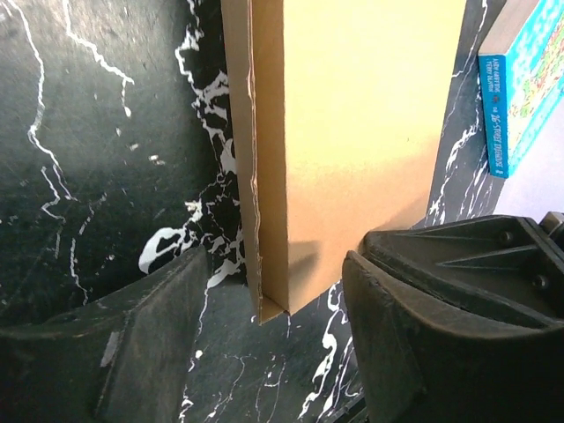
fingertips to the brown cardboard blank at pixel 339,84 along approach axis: 1.4 in
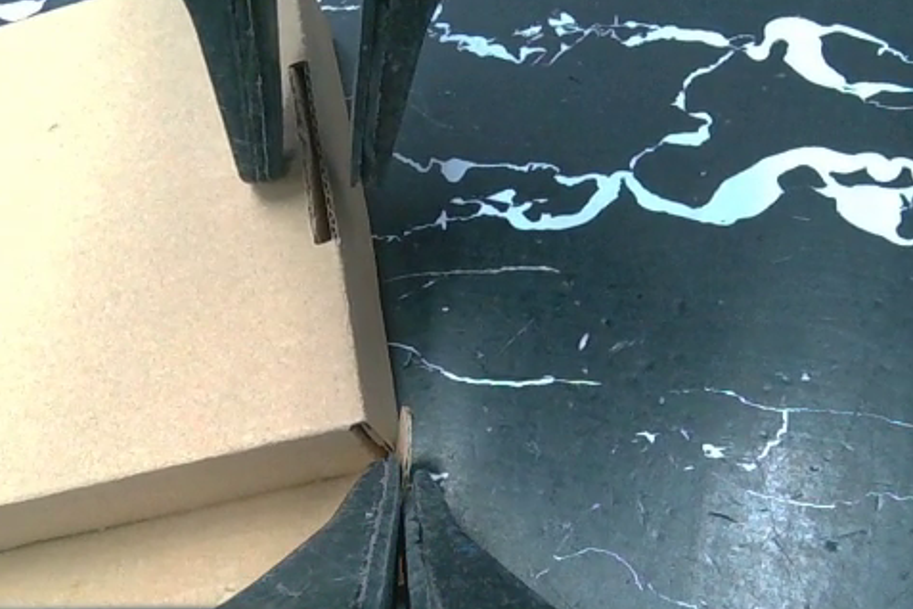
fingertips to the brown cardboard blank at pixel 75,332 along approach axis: 1.1 in
